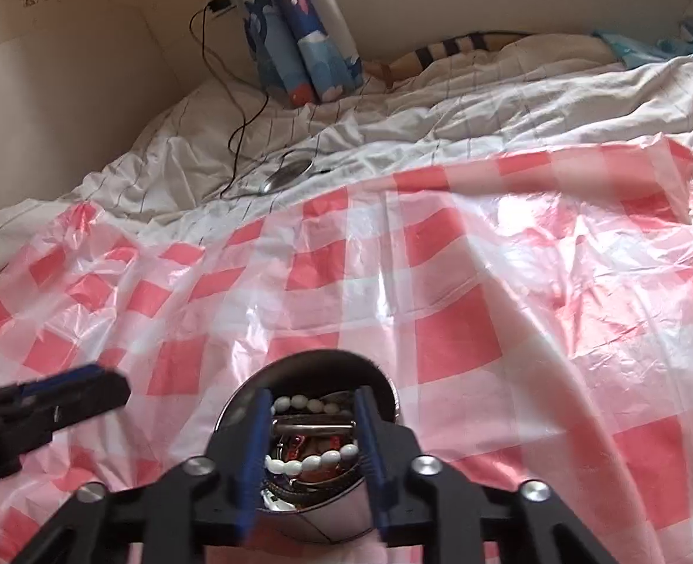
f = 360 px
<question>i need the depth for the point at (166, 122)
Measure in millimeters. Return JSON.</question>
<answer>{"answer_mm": 708}</answer>
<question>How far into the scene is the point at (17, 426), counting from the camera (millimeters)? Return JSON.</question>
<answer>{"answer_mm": 80}</answer>
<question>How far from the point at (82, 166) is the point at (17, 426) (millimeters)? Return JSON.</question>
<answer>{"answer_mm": 891}</answer>
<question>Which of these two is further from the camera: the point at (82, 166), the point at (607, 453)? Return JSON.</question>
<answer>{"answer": "point at (82, 166)"}</answer>
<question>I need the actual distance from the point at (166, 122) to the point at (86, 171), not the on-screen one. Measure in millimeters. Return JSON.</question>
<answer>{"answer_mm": 251}</answer>
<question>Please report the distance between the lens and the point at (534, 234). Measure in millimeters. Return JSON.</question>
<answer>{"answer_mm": 275}</answer>
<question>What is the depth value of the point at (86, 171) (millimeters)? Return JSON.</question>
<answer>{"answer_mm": 706}</answer>
